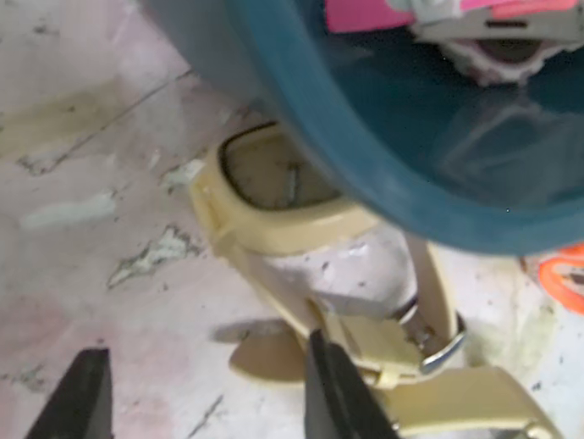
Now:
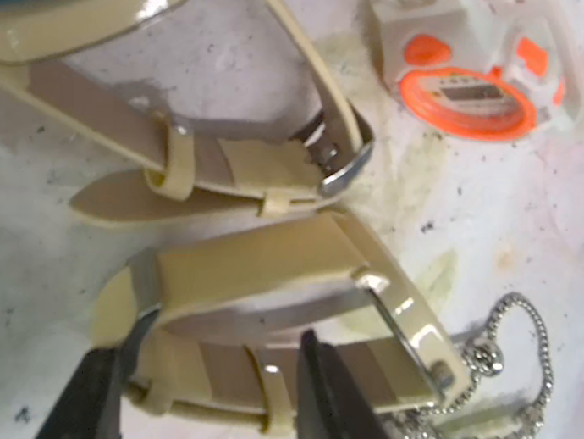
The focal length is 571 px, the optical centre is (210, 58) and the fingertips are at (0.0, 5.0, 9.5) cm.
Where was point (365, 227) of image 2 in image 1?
[515, 381]
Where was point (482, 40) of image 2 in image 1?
out of view
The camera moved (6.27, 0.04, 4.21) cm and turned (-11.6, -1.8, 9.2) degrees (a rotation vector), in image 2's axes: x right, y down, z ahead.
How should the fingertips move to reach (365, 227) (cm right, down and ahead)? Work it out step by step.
Same point in image 1: (515, 381)
Lens distortion: small
Corrected for the turn = (515, 381) rotated by (11.6, 1.8, -9.2) degrees = (549, 198)
Parallax in x = 549 - 365 = 184 px
Pixels from centre = 549 - 210 = 339 px
Depth = (focal length * move right - pixels from centre * move ahead) / parallax = (571 * 6.27 - 339 * 4.21) / 184 = (3580.17 - 1427.19) / 184 = 2152.98 / 184 = 11.7 cm
Right of the camera ≈ 3.2 cm
Down from the camera ≈ 3.2 cm
From the fingertips = (right, down, depth) - fingertips = (3.2, 3.2, 11.7) - (0.0, 5.0, 9.5) = (3.2, -1.8, 2.2) cm
Between the fingers? no
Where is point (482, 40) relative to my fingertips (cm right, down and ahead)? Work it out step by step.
Same point in image 1: out of view, so can't triangulate
Depth ≈ 10.4 cm
Right of the camera = (x - centre x) * depth / focal length = (482 - 210) * 10.4 / 571 = 5.0 cm
Down from the camera = (y - centre y) * depth / focal length = (40 - 58) * 10.4 / 571 = -0.3 cm
From the fingertips = (right, down, depth) - fingertips = (5.0, -0.3, 10.4) - (0.0, 5.0, 9.5) = (5.0, -5.3, 0.9) cm
Between the fingers? no
